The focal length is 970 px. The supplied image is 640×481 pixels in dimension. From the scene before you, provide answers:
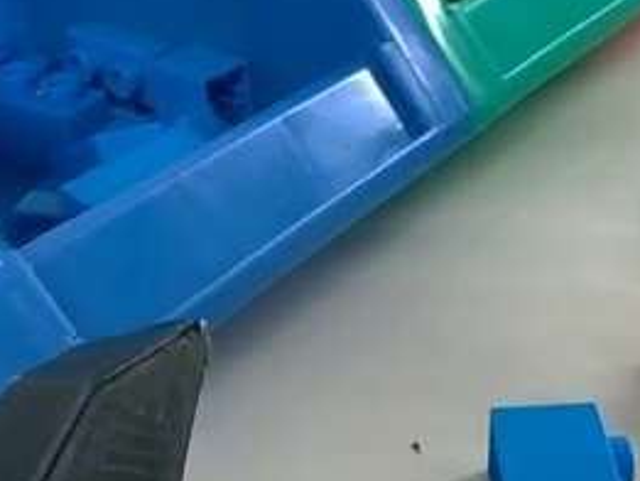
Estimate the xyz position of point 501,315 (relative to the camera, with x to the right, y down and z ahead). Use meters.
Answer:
(0.039, 0.016, 0.206)

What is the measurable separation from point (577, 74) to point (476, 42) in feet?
0.272

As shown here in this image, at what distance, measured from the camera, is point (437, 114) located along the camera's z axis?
215mm

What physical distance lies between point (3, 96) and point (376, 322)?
12.7cm

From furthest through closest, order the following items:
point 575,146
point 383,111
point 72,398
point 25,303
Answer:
1. point 575,146
2. point 383,111
3. point 25,303
4. point 72,398

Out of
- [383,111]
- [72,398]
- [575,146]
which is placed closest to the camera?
[72,398]

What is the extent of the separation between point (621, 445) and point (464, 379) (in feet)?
0.133

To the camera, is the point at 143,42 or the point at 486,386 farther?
the point at 143,42

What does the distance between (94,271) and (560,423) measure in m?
0.081

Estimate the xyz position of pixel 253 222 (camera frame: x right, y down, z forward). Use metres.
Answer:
(-0.012, -0.003, 0.185)

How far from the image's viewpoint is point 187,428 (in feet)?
0.319

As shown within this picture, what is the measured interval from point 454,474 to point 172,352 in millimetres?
90

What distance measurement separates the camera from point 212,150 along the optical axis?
0.614 feet

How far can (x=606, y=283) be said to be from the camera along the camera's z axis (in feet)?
0.700

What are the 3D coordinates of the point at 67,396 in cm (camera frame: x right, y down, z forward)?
(-1.9, 1.2, 7.8)

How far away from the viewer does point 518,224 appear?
0.237 m

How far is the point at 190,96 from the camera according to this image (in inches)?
9.79

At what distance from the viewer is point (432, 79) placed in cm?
21.9

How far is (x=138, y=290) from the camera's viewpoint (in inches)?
6.61

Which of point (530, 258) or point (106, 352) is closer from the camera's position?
point (106, 352)

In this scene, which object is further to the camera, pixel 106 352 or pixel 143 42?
pixel 143 42

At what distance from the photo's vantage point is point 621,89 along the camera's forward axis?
11.57 inches

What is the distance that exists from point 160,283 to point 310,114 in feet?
0.169
